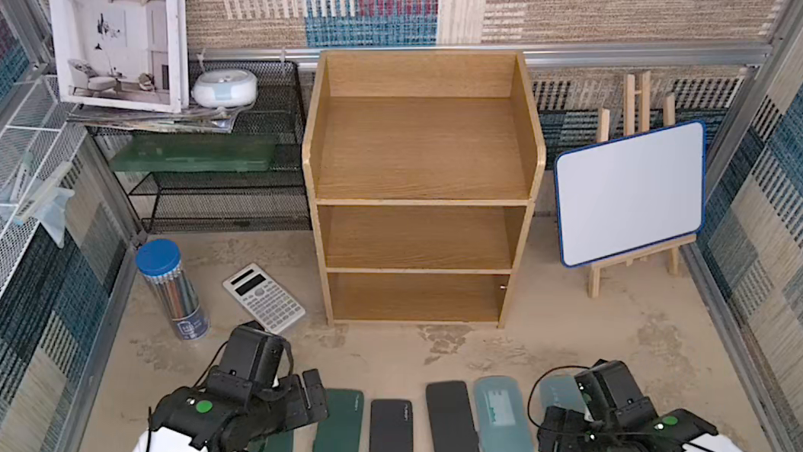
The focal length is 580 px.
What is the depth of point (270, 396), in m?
0.672
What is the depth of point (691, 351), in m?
1.031
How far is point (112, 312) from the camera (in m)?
1.163
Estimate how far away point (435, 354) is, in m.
1.031
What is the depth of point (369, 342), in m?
1.052
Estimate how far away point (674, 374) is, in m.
1.003
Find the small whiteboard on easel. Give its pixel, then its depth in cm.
(616, 197), 100.5 cm
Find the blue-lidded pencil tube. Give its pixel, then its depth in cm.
(160, 259), 90.8 cm
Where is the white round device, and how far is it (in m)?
(216, 88), 0.891 m
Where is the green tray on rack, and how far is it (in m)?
(142, 152), 1.009 m
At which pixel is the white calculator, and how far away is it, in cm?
(251, 285), 112.2 cm
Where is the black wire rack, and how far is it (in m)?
(167, 202), 1.209 m
